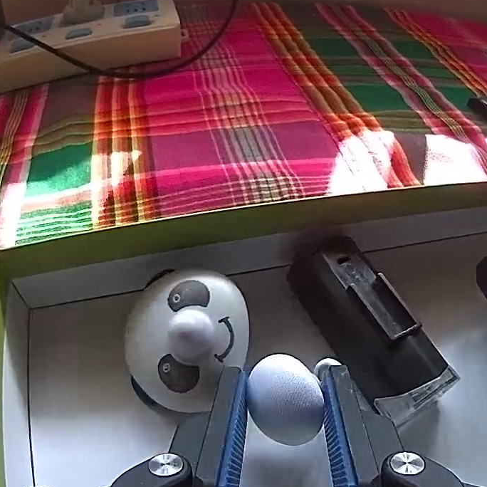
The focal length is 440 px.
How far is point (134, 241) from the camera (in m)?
0.135
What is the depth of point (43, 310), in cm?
14.5
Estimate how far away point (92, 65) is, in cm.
25.0
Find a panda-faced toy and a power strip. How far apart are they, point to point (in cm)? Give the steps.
Panda-faced toy: at (189, 329), depth ~ 12.1 cm
Power strip: at (138, 30), depth ~ 24.8 cm
Offset across the image ~ 18.7 cm
Depth offset = 24.8 - 12.1 = 12.7 cm
Distance = sqrt(offset across the image**2 + depth offset**2) = sqrt(18.7**2 + 12.7**2) = 22.6 cm
